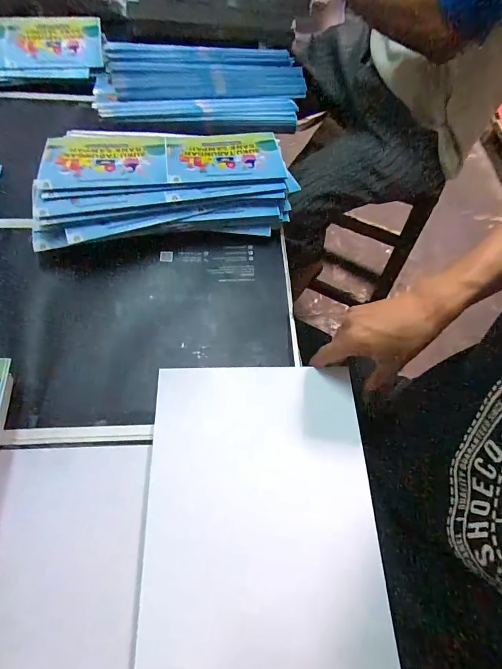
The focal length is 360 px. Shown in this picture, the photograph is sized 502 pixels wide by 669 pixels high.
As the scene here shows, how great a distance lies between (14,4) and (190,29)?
0.352m

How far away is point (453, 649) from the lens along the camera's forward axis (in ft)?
0.948

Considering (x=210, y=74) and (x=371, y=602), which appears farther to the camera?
(x=210, y=74)

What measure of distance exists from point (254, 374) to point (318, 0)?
73.8 centimetres

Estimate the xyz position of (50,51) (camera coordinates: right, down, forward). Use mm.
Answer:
(-334, -471, 600)

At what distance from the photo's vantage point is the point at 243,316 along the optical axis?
1.445 ft

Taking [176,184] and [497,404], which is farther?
[176,184]

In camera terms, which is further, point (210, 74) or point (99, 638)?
point (210, 74)

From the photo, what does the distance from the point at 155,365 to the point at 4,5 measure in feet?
2.788

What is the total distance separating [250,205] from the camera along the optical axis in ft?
1.517

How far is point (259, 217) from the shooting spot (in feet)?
1.533

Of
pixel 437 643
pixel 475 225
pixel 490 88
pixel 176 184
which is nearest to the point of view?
pixel 437 643

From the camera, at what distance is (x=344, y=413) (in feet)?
1.269

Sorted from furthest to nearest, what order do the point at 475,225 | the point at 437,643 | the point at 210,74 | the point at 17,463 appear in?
the point at 475,225
the point at 210,74
the point at 17,463
the point at 437,643

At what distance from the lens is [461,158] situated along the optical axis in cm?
74.9

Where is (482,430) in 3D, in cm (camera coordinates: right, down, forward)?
(20.1, 8.3, 31.3)

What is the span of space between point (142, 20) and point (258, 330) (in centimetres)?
67.7

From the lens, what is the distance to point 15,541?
0.336m

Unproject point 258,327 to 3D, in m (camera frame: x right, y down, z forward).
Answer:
(0.009, -0.009, 0.433)

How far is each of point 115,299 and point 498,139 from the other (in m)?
2.236

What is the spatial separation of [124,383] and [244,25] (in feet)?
2.376

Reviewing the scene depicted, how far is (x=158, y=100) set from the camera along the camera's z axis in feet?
1.834

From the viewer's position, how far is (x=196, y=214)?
0.456 metres
